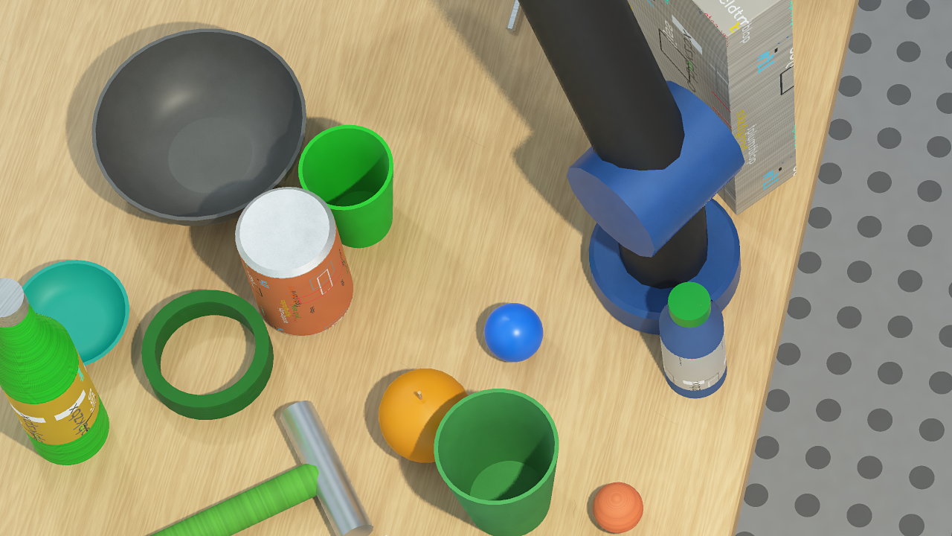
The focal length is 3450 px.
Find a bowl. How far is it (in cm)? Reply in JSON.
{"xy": [199, 126], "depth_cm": 267.4}
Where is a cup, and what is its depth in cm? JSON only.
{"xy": [352, 181], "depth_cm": 262.4}
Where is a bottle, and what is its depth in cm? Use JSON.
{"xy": [47, 383], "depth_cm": 243.9}
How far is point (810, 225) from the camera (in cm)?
362.6
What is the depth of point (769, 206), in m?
2.602
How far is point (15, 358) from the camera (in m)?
2.418
